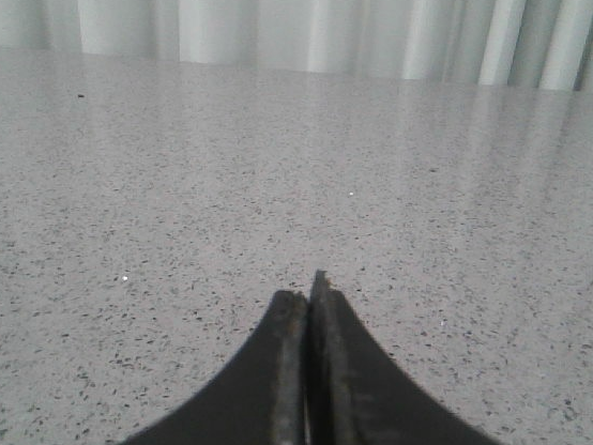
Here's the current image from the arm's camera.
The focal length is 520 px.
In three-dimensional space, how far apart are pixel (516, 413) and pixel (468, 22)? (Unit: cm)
62.7 cm

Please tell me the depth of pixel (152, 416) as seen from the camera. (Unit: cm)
18.6 cm

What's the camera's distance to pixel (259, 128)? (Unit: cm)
48.0 cm

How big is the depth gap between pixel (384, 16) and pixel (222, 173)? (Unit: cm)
31.8 cm

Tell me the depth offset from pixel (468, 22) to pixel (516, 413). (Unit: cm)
-50.5 cm

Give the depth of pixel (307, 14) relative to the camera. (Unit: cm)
68.7 cm

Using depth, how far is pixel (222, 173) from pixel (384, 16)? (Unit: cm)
43.5 cm

